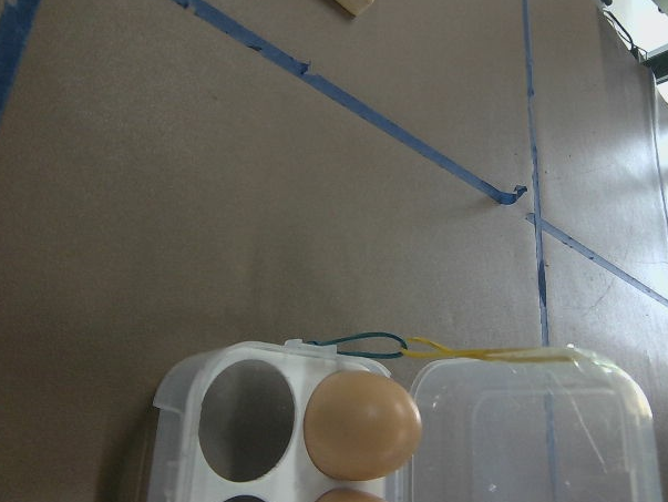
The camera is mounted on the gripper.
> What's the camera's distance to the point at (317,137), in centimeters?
That's 28.3 cm.
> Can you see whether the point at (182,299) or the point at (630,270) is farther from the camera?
The point at (630,270) is further.
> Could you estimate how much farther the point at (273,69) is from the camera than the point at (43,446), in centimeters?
10.4 cm behind.
